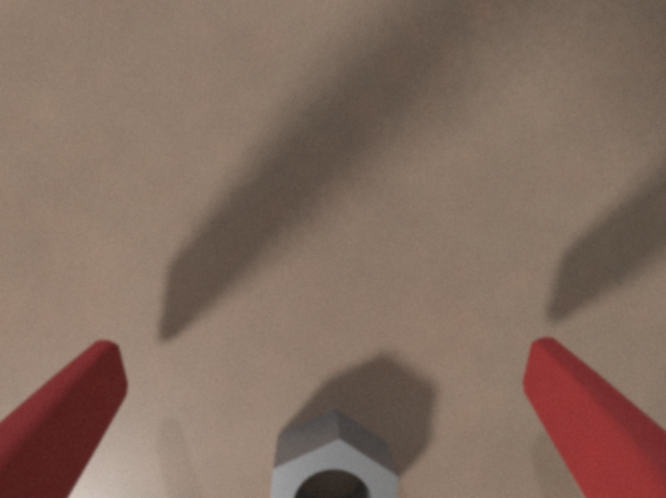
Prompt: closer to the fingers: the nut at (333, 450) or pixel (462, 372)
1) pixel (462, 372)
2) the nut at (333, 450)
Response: 2)

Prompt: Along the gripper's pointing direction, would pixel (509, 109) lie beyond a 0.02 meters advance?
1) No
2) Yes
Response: 2)

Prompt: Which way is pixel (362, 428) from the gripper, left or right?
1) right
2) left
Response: 1)

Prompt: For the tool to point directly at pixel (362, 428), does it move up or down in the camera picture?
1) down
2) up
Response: 1)

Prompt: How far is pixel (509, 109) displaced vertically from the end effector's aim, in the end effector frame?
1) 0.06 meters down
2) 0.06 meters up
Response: 2)

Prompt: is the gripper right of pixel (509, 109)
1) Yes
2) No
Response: 2)

